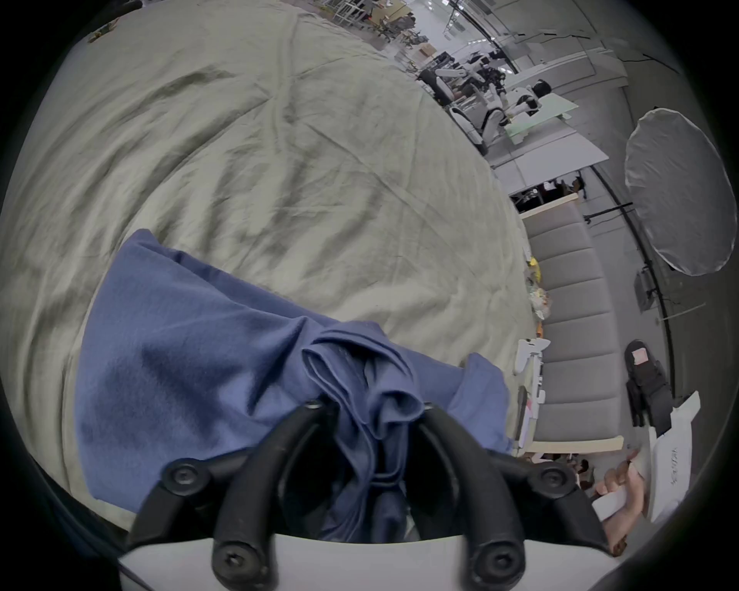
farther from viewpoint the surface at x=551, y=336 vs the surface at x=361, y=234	surface at x=551, y=336
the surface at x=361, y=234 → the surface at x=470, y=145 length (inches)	31.8
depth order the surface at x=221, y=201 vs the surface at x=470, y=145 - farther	surface at x=470, y=145
